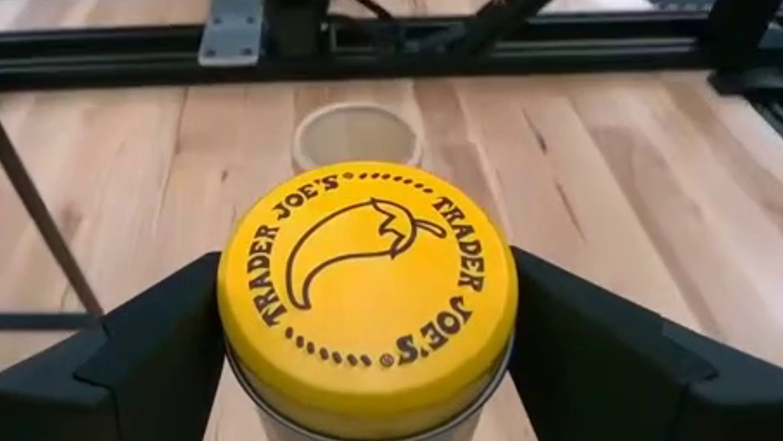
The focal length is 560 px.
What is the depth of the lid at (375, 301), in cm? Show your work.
True span ≈ 4.5 cm
Opposite edges: (218, 301), (515, 301)
Apparent span = 515 - 218 = 297 px
Distance from the camera = focal length · true span / apparent span = 560 · 4.5 / 297 = 8.5 cm
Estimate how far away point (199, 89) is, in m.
0.475
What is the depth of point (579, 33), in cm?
50.0
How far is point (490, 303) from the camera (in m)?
0.082
